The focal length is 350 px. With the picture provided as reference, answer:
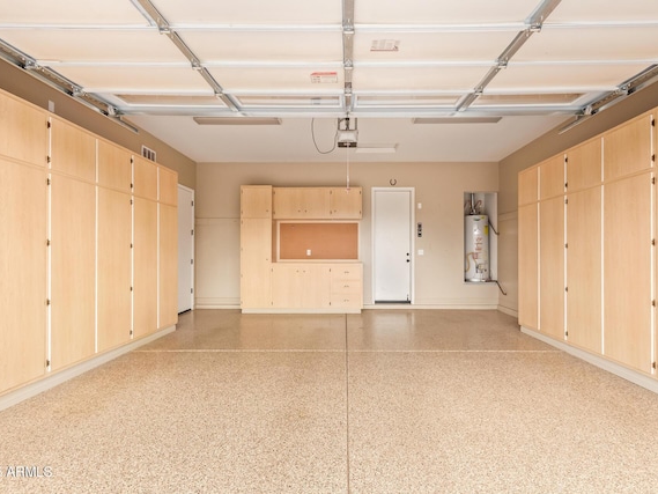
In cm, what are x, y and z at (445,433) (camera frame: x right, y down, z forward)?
(77, 122, 229)

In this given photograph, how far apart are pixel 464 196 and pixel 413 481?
626 centimetres

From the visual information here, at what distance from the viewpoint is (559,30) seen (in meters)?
2.44

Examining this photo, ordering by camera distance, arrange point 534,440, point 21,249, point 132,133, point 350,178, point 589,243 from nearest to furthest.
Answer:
point 534,440
point 21,249
point 589,243
point 132,133
point 350,178

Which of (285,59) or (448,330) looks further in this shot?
(448,330)

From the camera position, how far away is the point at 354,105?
12.6 feet

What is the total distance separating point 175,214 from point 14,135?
251cm

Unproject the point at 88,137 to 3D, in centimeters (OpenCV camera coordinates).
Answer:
(-233, -107, 350)

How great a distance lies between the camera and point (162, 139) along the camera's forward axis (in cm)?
578

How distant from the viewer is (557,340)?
4.15m

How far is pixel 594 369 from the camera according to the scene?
3.43 metres

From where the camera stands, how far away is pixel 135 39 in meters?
2.67

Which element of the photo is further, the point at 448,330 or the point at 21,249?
the point at 448,330

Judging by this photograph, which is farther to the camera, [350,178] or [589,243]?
[350,178]

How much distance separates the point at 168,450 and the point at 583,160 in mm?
4532

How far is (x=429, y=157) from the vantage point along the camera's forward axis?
6.76 m

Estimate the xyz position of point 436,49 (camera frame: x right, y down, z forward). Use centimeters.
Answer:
(84, -154, 272)

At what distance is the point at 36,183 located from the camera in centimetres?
292

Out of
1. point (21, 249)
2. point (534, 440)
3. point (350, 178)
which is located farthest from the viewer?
point (350, 178)

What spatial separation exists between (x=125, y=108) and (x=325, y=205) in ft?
11.7

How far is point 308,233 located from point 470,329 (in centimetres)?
350

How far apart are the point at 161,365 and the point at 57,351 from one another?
92 cm

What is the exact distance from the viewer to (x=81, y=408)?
108 inches
